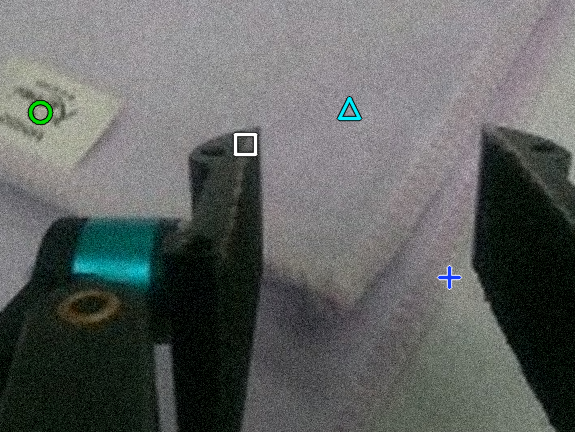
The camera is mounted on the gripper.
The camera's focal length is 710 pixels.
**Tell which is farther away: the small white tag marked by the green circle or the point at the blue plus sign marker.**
The small white tag marked by the green circle

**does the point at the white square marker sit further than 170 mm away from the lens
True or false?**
False

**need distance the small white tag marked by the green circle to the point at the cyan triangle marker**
66 mm

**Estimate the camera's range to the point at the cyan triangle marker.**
145 mm

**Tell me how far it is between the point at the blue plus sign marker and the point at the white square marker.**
49 mm

